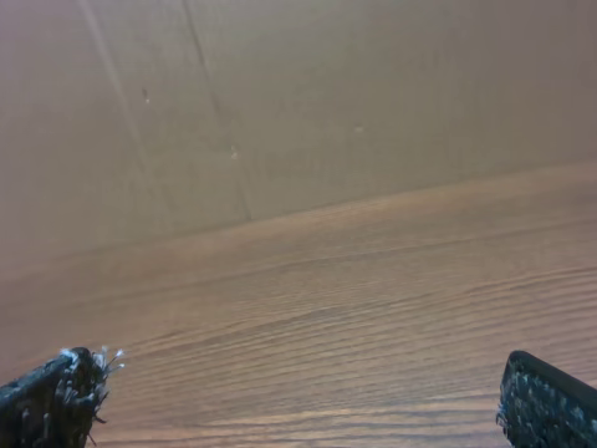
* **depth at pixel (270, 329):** 404 mm
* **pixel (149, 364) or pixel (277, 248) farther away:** Pixel (277, 248)
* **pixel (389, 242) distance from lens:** 497 mm
